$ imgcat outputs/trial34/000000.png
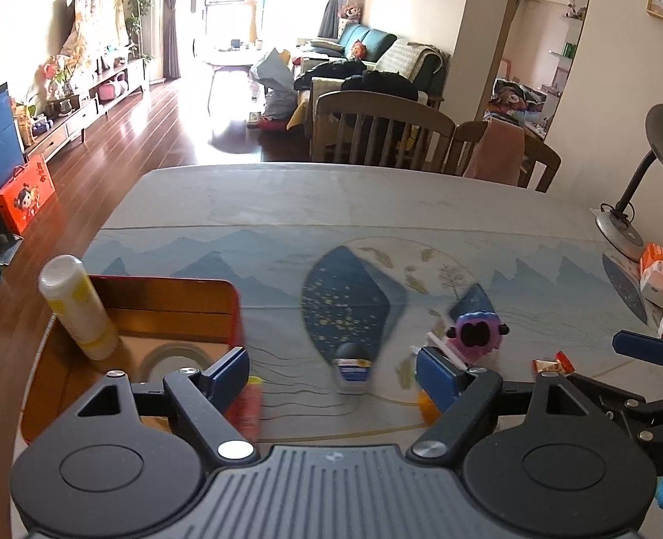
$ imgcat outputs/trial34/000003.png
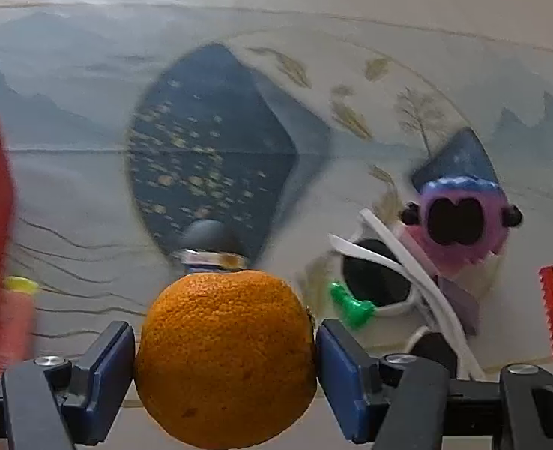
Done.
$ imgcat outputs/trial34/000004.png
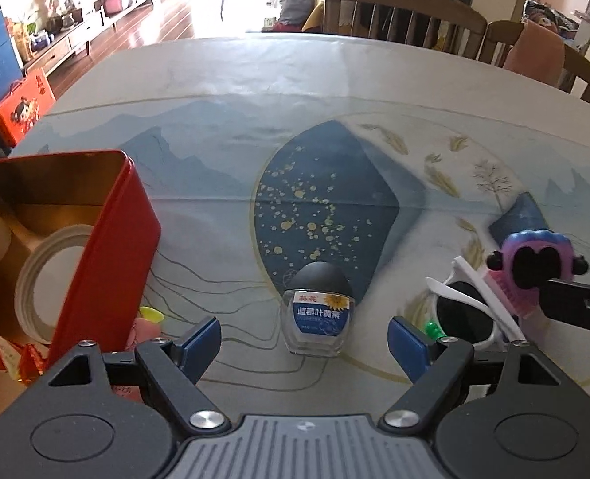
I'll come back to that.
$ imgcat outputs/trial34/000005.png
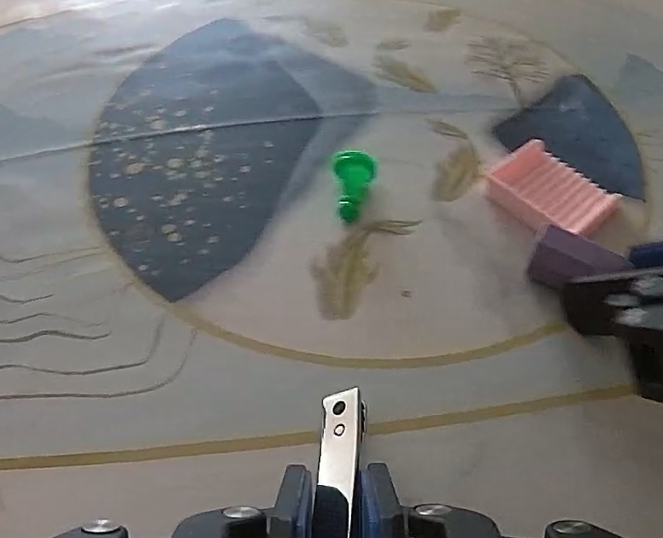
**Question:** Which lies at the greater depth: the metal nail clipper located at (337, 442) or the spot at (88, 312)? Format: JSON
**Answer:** {"answer": "spot at (88, 312)"}

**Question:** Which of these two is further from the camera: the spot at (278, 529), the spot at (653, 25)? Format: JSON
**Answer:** {"answer": "spot at (653, 25)"}

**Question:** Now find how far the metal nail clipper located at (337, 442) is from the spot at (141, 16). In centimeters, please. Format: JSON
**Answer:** {"answer_cm": 28.3}

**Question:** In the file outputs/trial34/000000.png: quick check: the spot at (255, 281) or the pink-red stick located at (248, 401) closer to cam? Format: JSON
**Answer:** {"answer": "pink-red stick located at (248, 401)"}

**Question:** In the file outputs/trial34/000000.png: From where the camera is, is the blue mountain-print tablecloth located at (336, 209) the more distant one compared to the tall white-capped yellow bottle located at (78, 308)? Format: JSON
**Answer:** {"answer": true}

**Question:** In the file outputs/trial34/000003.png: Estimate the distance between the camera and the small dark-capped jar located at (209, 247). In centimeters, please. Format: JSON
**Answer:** {"answer_cm": 28.7}

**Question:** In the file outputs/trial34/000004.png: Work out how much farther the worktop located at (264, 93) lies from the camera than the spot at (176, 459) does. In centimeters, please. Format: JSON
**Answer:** {"answer_cm": 26.6}

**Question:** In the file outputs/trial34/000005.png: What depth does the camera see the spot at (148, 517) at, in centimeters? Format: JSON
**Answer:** {"answer_cm": 16.1}

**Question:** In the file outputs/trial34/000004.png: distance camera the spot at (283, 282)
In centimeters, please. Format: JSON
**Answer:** {"answer_cm": 19.7}

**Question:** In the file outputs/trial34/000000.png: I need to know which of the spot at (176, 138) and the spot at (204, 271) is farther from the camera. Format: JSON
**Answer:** {"answer": "spot at (176, 138)"}

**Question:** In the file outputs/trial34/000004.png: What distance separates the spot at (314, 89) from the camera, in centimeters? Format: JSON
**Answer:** {"answer_cm": 32.2}

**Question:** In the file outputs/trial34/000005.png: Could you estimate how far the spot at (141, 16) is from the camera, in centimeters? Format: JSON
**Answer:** {"answer_cm": 33.8}

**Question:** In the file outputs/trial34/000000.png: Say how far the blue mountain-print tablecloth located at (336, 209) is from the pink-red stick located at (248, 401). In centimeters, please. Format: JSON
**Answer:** {"answer_cm": 32.8}

